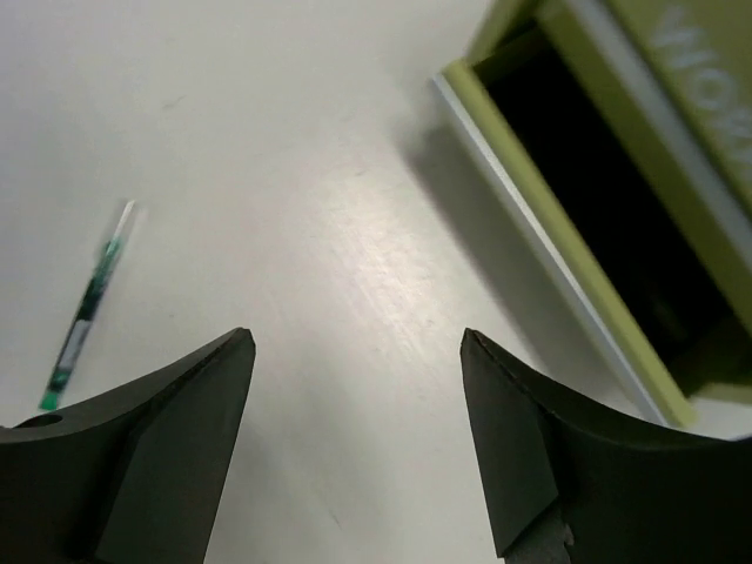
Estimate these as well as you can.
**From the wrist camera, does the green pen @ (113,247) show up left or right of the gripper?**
Left for the green pen @ (113,247).

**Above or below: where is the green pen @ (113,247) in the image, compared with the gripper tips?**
The green pen @ (113,247) appears above the gripper tips in the image.

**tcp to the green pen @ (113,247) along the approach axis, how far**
About 5.1in.

